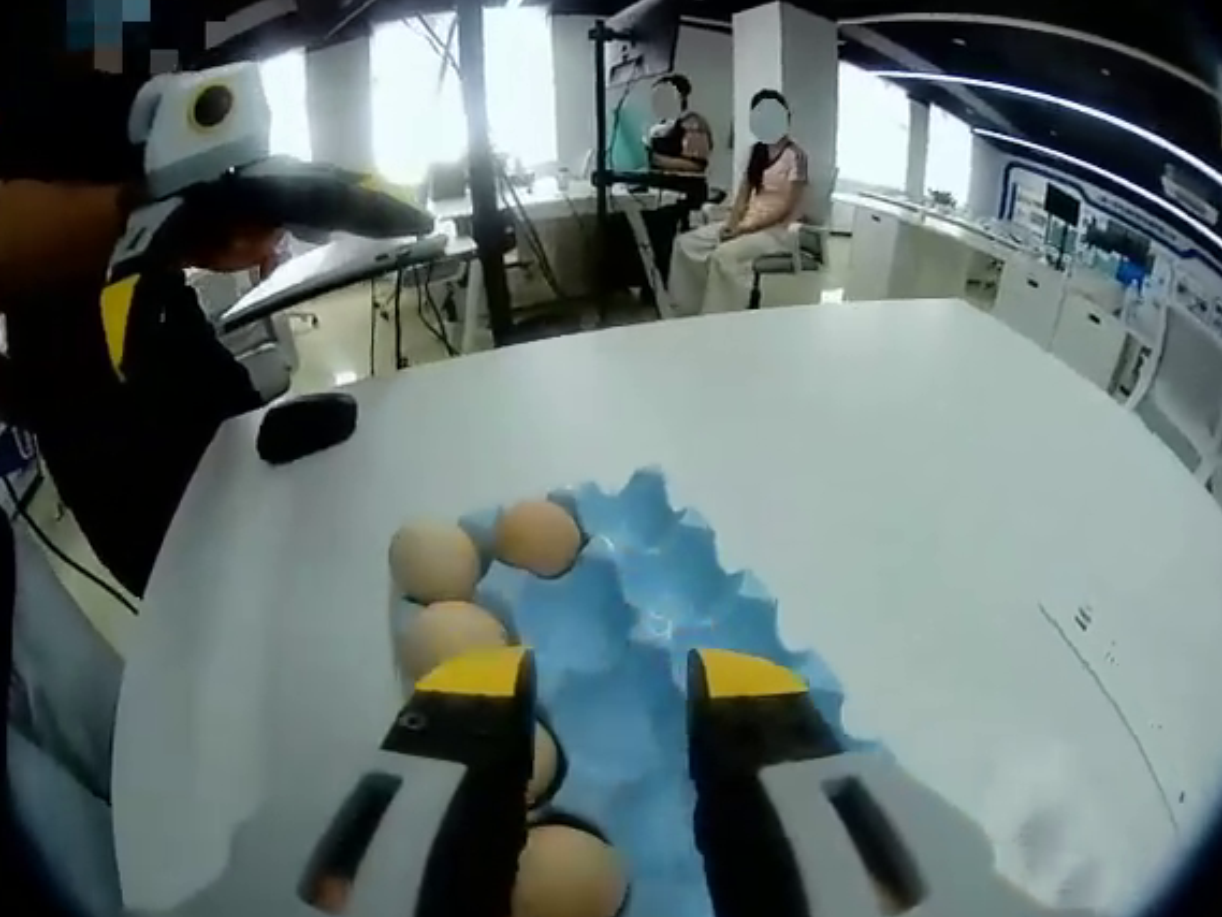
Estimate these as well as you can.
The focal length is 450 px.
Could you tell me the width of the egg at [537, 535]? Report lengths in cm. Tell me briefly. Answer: Roughly 3.8 cm.
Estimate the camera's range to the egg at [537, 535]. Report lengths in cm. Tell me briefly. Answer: Approximately 18.4 cm.
